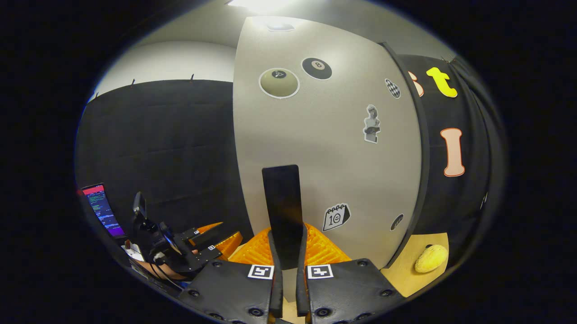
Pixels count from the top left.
Measured point to point, pixel (295, 196) and the door at (324, 135) are 8.4 centimetres apart.
The door at (324, 135) appears at a camera distance of 15.1 centimetres.
The camera is separated from pixel (263, 89) by 13.0 centimetres.
